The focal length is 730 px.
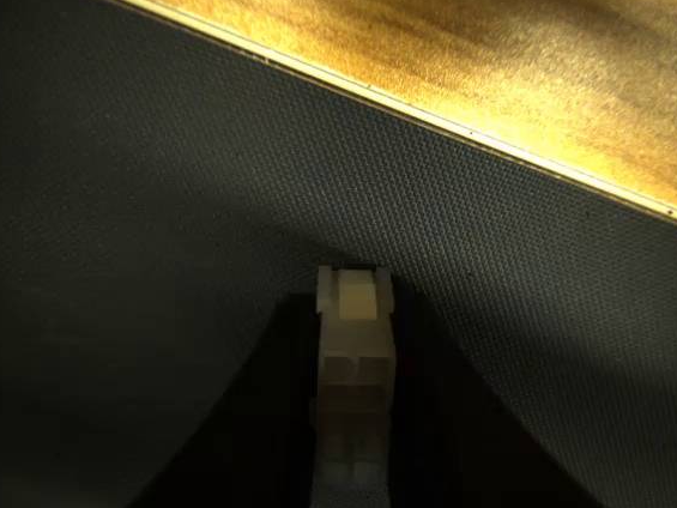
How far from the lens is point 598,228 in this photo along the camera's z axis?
0.389 feet

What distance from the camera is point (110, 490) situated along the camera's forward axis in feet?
0.469

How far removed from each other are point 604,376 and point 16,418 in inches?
4.20

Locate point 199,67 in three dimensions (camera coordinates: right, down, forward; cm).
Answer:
(-2.1, -2.8, 11.1)

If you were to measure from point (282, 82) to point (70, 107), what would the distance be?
33 mm

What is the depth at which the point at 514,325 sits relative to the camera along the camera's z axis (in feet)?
0.412

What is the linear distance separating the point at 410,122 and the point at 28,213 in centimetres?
6.4

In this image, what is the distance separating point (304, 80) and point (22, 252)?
5.6 centimetres

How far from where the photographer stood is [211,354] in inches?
5.11

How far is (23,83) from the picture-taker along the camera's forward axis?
0.112 metres

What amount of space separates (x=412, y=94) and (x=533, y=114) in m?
0.019

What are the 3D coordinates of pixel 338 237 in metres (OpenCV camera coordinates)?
(0.000, -0.003, 0.120)

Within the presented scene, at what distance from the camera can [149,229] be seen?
0.121 m

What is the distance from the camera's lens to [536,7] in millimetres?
105

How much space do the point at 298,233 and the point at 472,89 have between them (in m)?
0.036

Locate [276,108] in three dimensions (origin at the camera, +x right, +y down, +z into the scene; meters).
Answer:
(-0.010, -0.023, 0.112)

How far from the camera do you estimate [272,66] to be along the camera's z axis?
4.34 inches

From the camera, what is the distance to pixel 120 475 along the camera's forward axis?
14.1 centimetres
